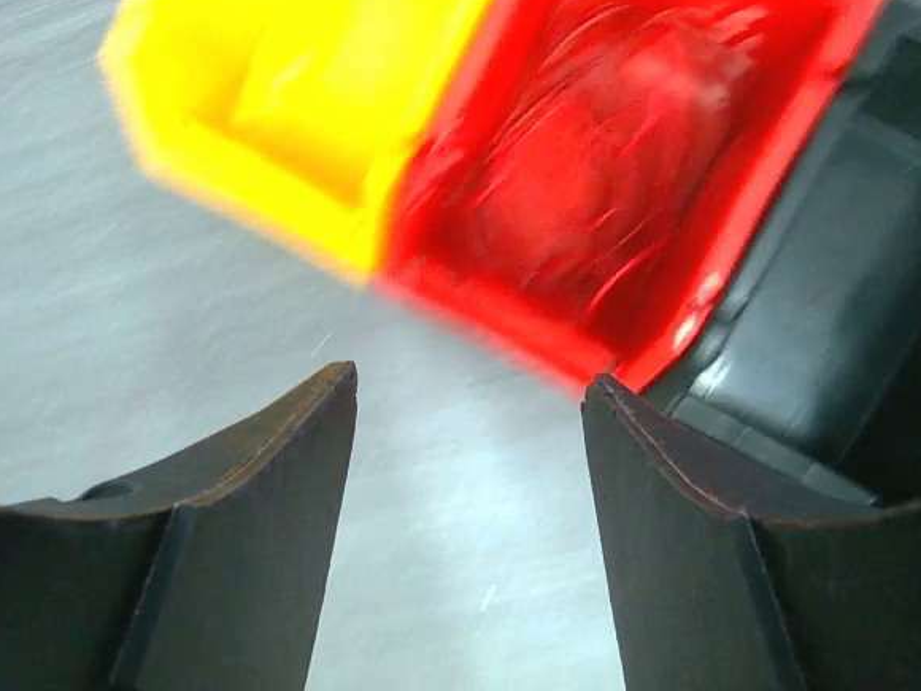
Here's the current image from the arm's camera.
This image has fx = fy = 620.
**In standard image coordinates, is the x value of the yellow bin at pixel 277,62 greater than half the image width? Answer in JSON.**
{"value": "no"}

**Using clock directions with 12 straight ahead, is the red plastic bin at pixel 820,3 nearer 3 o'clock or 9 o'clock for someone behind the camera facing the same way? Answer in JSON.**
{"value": "3 o'clock"}

